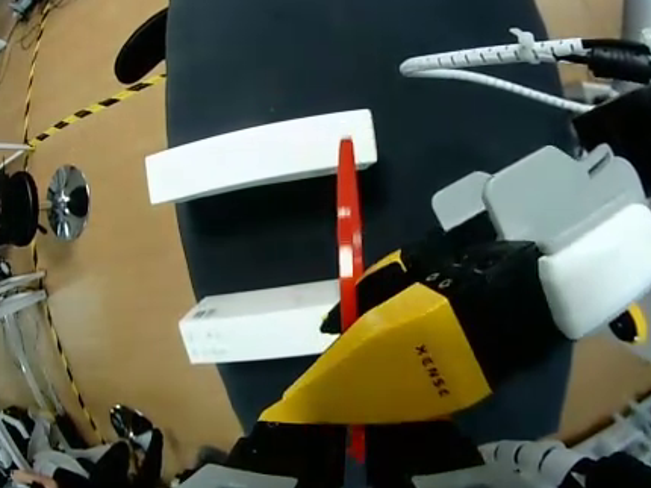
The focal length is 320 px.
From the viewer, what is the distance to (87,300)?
1.31 metres

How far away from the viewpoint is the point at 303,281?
47.9 cm

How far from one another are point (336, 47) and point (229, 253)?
1.166 feet

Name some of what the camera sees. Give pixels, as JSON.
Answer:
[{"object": "thin red tape", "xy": [347, 225]}]

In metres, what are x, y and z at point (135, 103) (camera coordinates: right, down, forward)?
(-0.879, -0.630, 1.174)

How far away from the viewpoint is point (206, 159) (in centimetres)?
34.7

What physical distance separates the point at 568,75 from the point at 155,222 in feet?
6.83

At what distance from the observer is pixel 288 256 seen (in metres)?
0.47

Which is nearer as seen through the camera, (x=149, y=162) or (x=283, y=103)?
(x=149, y=162)

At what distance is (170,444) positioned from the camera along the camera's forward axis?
56.38 inches

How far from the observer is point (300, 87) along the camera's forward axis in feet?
1.44

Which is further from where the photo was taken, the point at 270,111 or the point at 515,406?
the point at 515,406

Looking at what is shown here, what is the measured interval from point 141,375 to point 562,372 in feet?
5.71

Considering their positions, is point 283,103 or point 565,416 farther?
point 565,416

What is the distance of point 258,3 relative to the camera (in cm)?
41.5

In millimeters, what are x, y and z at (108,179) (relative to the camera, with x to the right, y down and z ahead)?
(-1020, -299, 1226)

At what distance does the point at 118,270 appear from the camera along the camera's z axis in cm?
128.5

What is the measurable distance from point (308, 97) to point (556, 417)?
0.83 meters
